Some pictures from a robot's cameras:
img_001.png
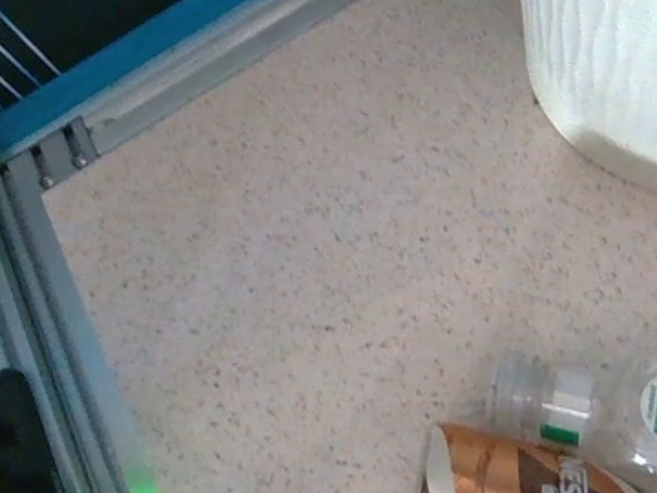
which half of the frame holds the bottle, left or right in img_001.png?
Right

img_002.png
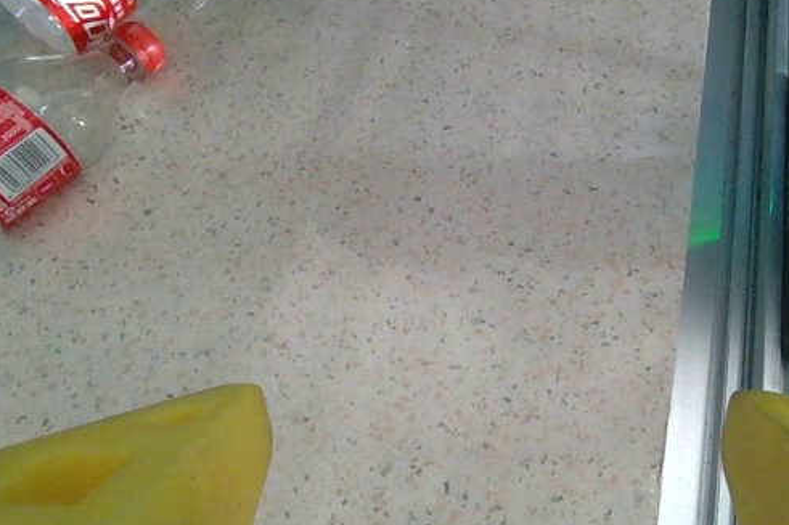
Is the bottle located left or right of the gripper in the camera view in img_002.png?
Left

